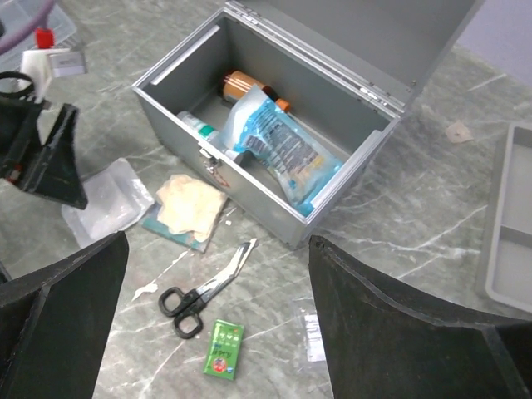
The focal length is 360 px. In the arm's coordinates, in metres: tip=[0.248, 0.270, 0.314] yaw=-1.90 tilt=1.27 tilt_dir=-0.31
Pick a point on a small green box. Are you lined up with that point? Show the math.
Small green box: at (226, 337)
Spot straight below the gripper: (246, 311)
Error right in the image ≈ -0.023 m
Error up in the image ≈ -0.029 m
Image right, in the arm's axes = (cos(yaw), sin(yaw)) = (cos(-1.90), sin(-1.90)) = (-0.323, -0.946)
Image up, in the arm's axes = (-sin(yaw), cos(yaw)) = (0.946, -0.323)
Move = error right · image right + error up · image up = -0.023 · (-0.323, -0.946) + (-0.029) · (0.946, -0.323) = (-0.020, 0.031) m
Goal = tip + move = (0.248, 0.270) + (-0.020, 0.031) = (0.228, 0.301) m
Length of the move = √((-0.020)² + 0.031²) = 0.037 m
Lined up (within 0.02 m)? 0.037 ≥ 0.02, so no
